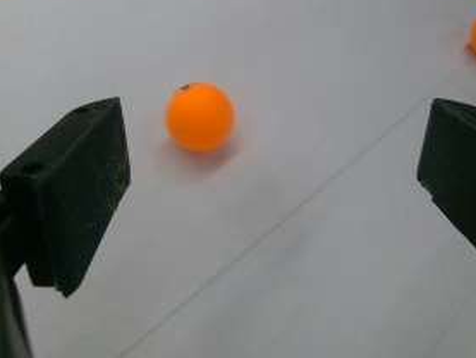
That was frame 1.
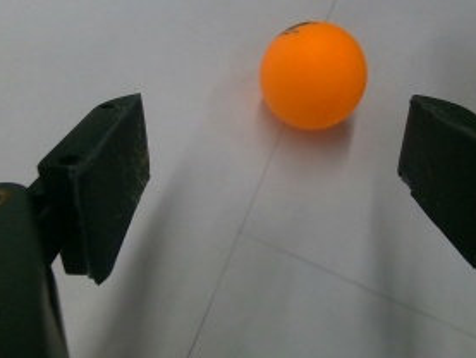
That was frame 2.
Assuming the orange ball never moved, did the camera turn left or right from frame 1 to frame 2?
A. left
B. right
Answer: A. left
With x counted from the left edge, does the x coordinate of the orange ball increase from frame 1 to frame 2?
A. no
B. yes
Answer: B. yes
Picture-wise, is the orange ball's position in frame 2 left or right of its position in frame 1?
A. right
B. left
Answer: A. right
